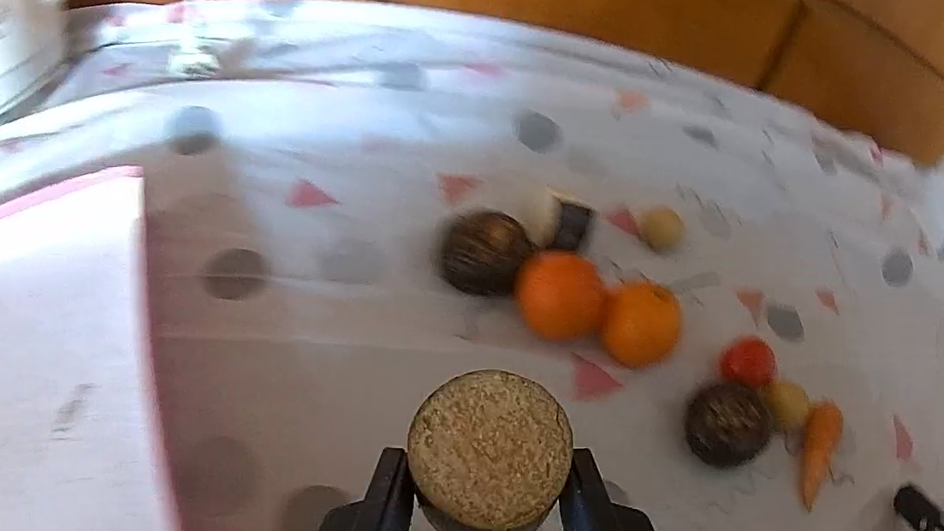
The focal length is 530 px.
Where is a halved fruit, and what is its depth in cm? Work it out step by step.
Location: (490, 457)
Edge pixels: (415, 484), (571, 433)
Size in pixels = √((571 − 415)² + (484 − 433)²) = 164 px
True size ≈ 3.4 cm
Distance from the camera = focal length × true size ÷ size in pixels = 530 × 3.4 ÷ 164 = 11.0 cm
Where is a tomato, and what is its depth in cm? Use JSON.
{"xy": [748, 360], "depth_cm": 23.1}
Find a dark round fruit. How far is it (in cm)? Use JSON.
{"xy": [482, 251], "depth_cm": 23.1}
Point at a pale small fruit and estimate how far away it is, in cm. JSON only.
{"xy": [788, 402], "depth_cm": 22.2}
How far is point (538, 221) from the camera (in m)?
0.26
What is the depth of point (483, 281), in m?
0.23
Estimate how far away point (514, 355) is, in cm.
22.5
